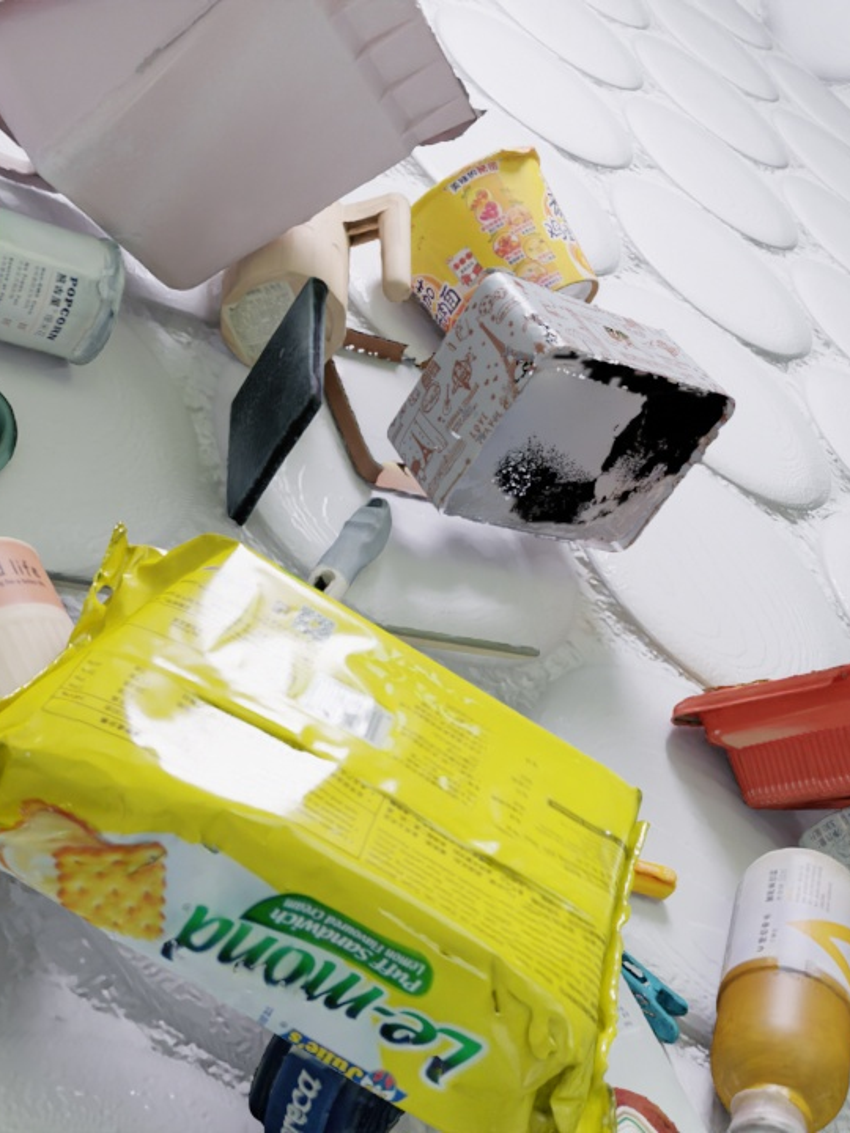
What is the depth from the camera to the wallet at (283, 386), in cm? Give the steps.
Edges: (316, 279), (238, 524)
Actual span across the view ≈ 14.3 cm
Span in pixels = √((316 − 238)² + (524 − 279)²) = 257 px
Focal length ≈ 1440 px
Depth = focal length × actual span ÷ span in pixels = 1440 × 14.3 ÷ 257 = 80.1 cm
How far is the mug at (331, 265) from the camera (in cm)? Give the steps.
Edges: (220, 334), (410, 218)
Actual span across the view ≈ 14.0 cm
Span in pixels = √((410 − 220)² + (334 − 218)²) = 223 px
Depth = focal length × actual span ÷ span in pixels = 1440 × 14.0 ÷ 223 = 90.4 cm
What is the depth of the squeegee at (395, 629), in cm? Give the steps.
Edges: (49, 576), (536, 654)
Actual span across the view ≈ 25.5 cm
Span in pixels = √((536 − 49)² + (654 − 576)²) = 493 px
Depth = focal length × actual span ÷ span in pixels = 1440 × 25.5 ÷ 493 = 74.5 cm
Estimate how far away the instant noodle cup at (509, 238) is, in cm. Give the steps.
Edges: (511, 149), (585, 302)
Actual span across the view ≈ 12.3 cm
Span in pixels = √((585 − 511)² + (302 − 149)²) = 170 px
Depth = focal length × actual span ÷ span in pixels = 1440 × 12.3 ÷ 170 = 104.2 cm
